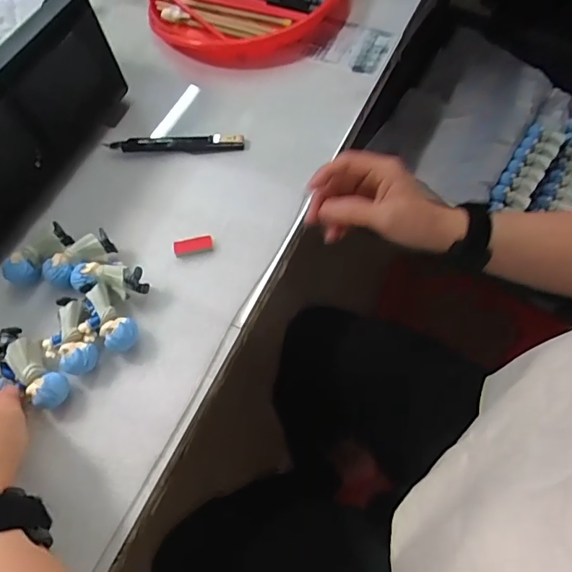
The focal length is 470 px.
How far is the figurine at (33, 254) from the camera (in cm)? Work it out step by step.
Opposite edges: (9, 282), (63, 229)
Physical size across the line of sight: about 6.6 cm
Size in the image = sqrt((63 - 9)^2 + (282 - 229)^2) = 76 px
Depth = focal length * physical size / size in the image = 470 * 6.6 / 76 = 40.8 cm
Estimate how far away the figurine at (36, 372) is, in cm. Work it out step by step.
Opposite edges: (4, 350), (68, 395)
Physical size across the line of sight: about 6.0 cm
Size in the image = sqrt((68 - 4)^2 + (395 - 350)^2) = 78 px
Depth = focal length * physical size / size in the image = 470 * 6.0 / 78 = 36.2 cm
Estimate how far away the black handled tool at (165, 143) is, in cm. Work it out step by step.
Opposite edges: (105, 146), (244, 140)
Physical size across the line of sight: about 14.2 cm
Size in the image = sqrt((244 - 105)^2 + (146 - 140)^2) = 139 px
Depth = focal length * physical size / size in the image = 470 * 14.2 / 139 = 48.0 cm
